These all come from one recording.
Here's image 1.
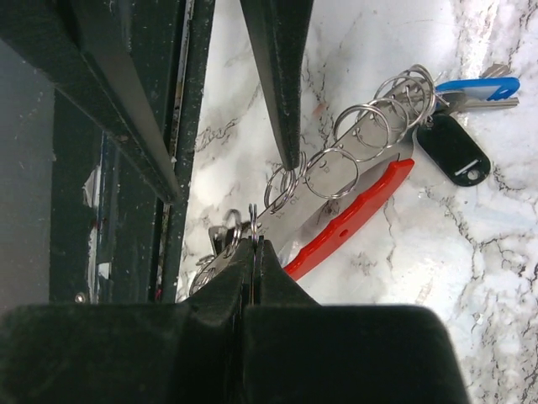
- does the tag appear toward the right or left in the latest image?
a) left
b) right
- b) right
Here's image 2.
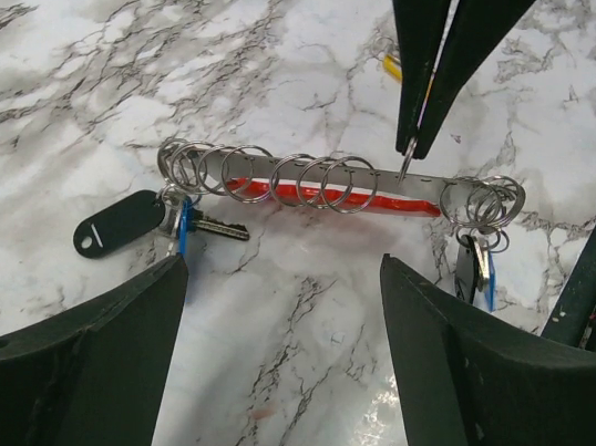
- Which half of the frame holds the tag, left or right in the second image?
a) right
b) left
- b) left
